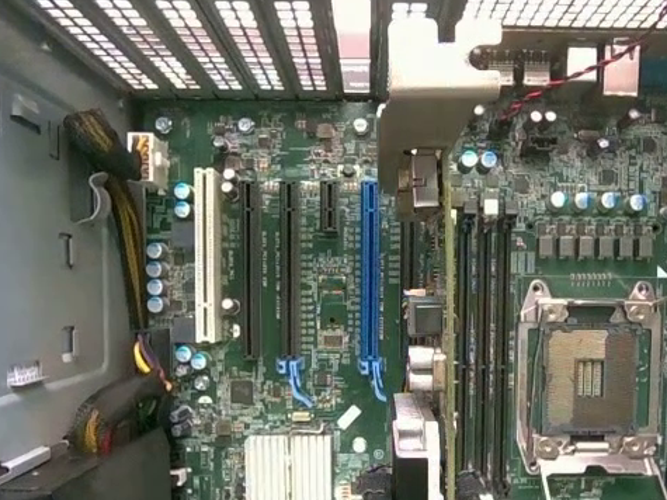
width of the CPU socket at x=587, y=351 = 7.6 centimetres
